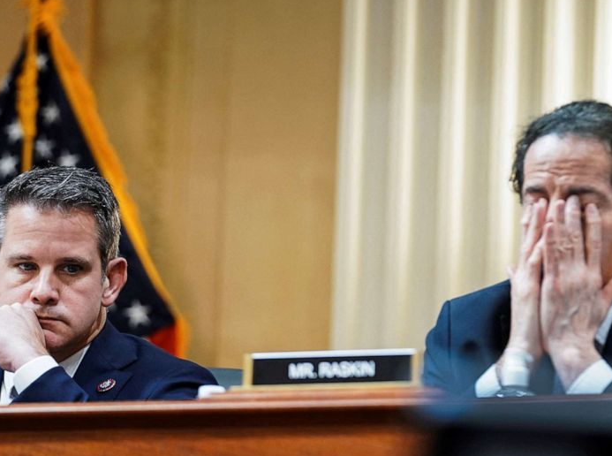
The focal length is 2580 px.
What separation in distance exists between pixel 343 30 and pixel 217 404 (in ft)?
27.4

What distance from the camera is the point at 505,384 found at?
4731mm

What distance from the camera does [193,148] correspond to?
39.6 ft

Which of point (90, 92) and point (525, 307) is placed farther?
point (90, 92)

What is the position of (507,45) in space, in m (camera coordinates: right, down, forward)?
(0.89, -0.80, 11.37)

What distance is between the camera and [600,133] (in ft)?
18.3

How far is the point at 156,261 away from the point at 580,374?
7.02m

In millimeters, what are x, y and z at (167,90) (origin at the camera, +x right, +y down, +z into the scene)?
(-652, -646, 12129)

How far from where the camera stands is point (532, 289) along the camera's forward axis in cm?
553

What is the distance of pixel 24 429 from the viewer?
145 inches

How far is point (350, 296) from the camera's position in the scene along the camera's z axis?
11313 millimetres

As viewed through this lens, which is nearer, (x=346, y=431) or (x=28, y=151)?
(x=346, y=431)

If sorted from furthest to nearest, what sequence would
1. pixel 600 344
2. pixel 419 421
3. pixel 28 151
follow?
pixel 28 151, pixel 600 344, pixel 419 421

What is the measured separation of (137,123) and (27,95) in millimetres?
1151

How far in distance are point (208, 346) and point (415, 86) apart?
1528mm

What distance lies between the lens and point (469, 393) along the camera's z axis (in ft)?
15.2

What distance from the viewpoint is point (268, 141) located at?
12038 millimetres

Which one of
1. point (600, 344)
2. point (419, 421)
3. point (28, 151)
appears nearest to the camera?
point (419, 421)

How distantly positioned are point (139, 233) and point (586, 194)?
18.1ft

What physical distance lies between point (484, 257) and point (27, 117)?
81.6 inches

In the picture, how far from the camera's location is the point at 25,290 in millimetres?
5291

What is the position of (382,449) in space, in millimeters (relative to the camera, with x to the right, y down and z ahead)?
(103, 298, 3474)

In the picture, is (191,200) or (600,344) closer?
(600,344)
